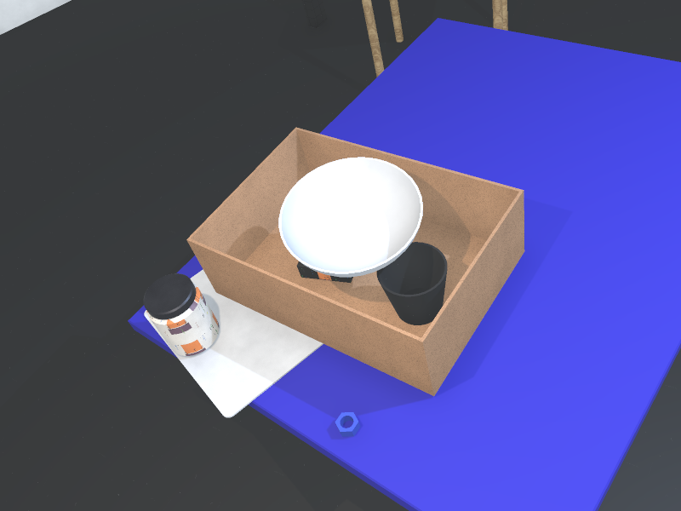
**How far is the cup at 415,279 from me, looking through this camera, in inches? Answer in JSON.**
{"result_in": 36.4}

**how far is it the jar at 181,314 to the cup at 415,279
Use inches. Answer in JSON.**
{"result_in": 12.6}

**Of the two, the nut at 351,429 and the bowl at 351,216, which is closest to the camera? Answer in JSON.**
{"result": "nut"}

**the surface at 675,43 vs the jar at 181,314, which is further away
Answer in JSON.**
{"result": "surface at 675,43"}

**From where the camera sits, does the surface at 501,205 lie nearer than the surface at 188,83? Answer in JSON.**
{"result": true}

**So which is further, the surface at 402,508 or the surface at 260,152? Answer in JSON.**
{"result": "surface at 260,152"}

